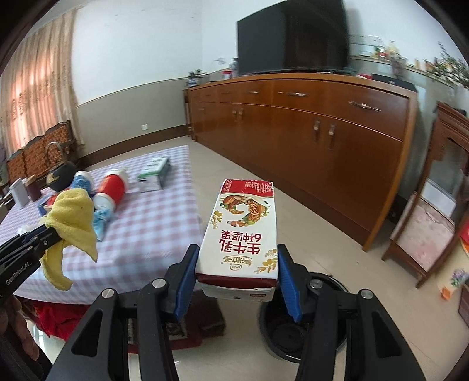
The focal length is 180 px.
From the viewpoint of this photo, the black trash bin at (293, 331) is 46.3cm away.
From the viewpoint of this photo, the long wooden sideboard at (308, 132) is 81.4cm away.
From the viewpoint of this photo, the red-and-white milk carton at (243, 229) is 12.3cm away.
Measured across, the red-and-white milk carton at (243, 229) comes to 4.7cm.
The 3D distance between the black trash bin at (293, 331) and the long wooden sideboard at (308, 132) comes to 87.8cm.
